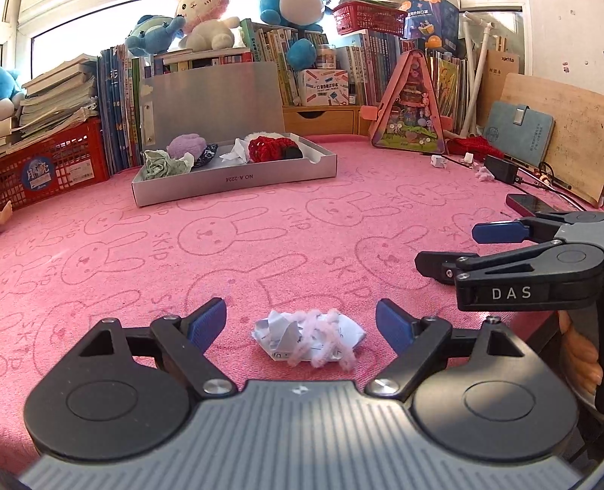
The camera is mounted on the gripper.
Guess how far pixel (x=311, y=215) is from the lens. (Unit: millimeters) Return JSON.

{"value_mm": 305}

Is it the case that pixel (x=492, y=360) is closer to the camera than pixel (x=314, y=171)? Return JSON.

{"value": true}

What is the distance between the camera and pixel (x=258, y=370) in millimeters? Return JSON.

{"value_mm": 142}

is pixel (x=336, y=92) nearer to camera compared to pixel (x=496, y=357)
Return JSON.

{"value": false}

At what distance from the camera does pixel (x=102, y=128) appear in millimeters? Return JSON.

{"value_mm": 459}

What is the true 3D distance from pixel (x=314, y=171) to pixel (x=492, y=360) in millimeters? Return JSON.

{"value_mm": 372}

